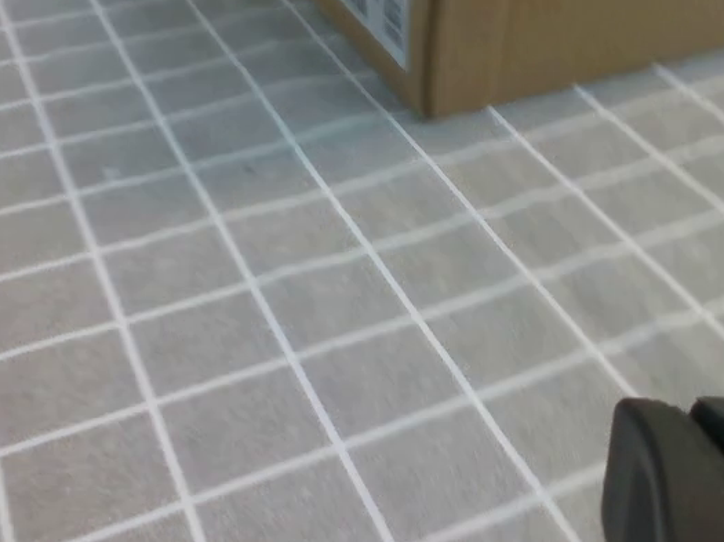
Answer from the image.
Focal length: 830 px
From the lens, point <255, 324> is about 300mm away.
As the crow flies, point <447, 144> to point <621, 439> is 288mm.
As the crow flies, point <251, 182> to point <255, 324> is 82mm.
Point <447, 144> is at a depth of 380mm.
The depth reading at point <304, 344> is 294mm.
